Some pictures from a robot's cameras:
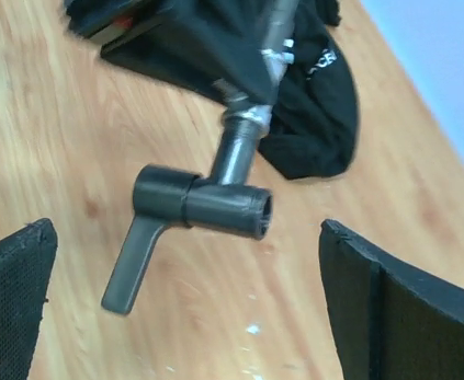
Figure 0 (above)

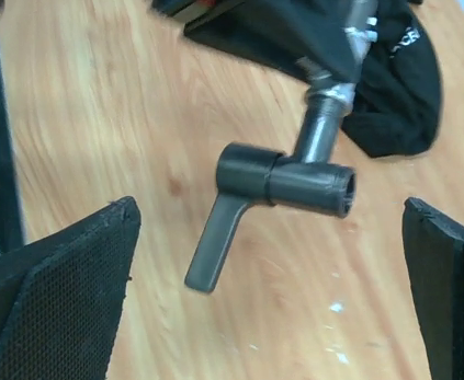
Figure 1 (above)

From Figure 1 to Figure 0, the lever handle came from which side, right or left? right
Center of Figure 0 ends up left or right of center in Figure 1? right
